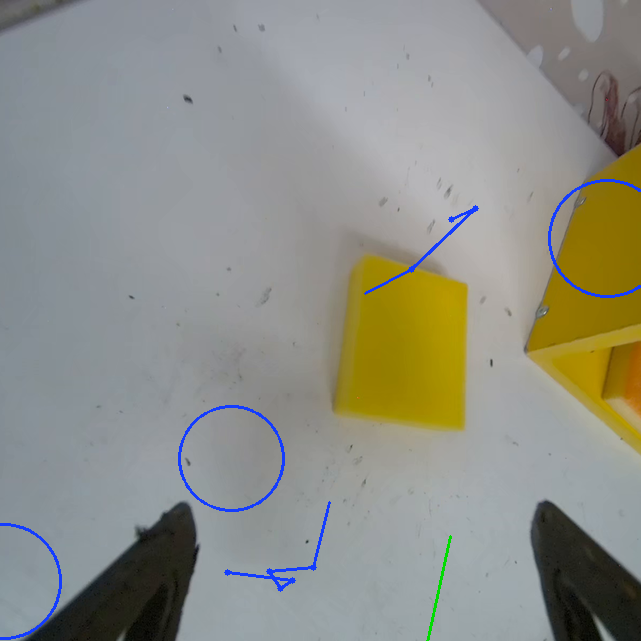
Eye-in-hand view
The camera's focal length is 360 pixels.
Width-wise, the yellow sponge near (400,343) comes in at 7.4 centimetres.
